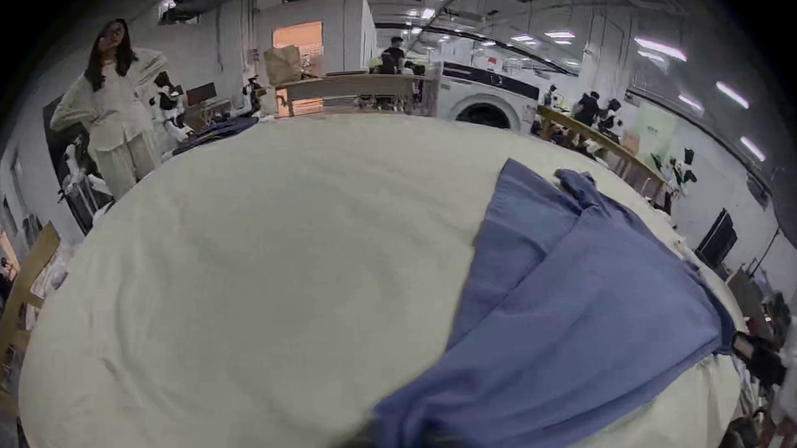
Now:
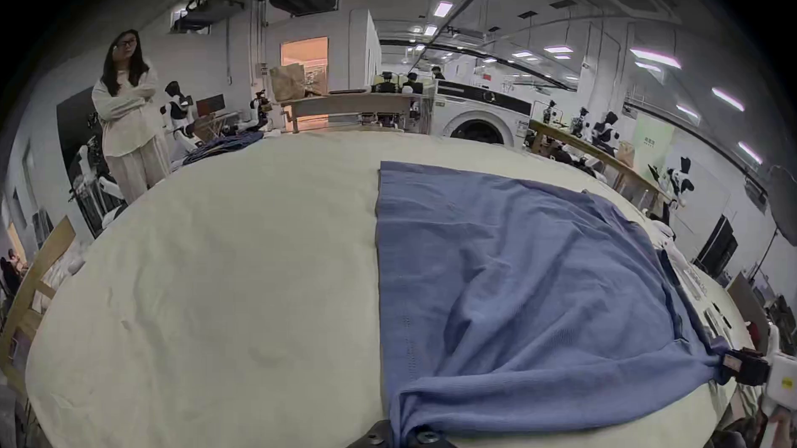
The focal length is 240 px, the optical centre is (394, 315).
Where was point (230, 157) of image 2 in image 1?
[223, 146]
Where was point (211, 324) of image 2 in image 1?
[215, 373]
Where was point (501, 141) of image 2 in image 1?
[508, 125]
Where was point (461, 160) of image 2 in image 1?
[479, 148]
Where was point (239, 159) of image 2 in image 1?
[232, 148]
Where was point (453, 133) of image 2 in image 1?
[458, 116]
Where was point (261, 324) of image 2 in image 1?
[284, 376]
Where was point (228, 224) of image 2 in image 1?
[223, 227]
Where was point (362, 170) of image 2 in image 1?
[376, 157]
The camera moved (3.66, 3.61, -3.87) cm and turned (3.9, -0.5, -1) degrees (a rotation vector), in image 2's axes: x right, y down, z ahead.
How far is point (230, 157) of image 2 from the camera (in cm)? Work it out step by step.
In image 1: (223, 146)
Lens distortion: too large to triangulate
Depth ~ 50.5 cm
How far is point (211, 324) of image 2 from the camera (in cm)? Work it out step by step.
In image 1: (215, 373)
Lens distortion: too large to triangulate
Depth ~ 16.1 cm
